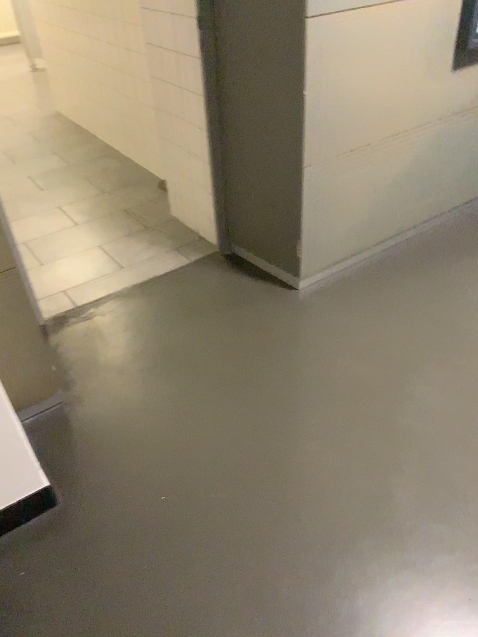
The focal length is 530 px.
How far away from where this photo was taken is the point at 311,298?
234 cm

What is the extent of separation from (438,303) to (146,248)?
4.74 feet

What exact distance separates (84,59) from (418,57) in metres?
2.61

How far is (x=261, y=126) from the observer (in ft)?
6.86

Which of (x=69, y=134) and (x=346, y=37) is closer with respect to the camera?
(x=346, y=37)

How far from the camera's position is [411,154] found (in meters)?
2.39

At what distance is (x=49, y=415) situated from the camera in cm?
185

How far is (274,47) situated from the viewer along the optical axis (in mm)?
1855

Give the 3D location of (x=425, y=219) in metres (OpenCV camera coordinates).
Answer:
(0.97, -0.48, 2.74)

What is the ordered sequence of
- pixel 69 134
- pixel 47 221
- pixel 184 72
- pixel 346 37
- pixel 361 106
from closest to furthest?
pixel 346 37 → pixel 361 106 → pixel 184 72 → pixel 47 221 → pixel 69 134

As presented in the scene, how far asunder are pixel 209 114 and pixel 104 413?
1.32 metres

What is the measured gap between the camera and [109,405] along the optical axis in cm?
188

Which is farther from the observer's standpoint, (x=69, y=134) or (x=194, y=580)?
(x=69, y=134)

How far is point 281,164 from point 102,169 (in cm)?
198

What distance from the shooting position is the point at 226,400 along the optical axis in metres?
1.87

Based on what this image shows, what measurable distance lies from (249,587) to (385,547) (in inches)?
15.0

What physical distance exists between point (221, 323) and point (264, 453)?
693 mm

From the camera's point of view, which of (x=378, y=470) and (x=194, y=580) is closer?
(x=194, y=580)

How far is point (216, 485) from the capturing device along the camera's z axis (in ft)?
5.25

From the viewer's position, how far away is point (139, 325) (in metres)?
2.24

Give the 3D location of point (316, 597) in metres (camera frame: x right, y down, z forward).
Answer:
(0.20, 0.72, 1.33)

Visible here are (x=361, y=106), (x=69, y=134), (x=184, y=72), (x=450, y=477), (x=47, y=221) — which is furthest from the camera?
(x=69, y=134)

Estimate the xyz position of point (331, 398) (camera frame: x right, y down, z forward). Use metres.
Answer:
(0.33, 0.30, 1.86)
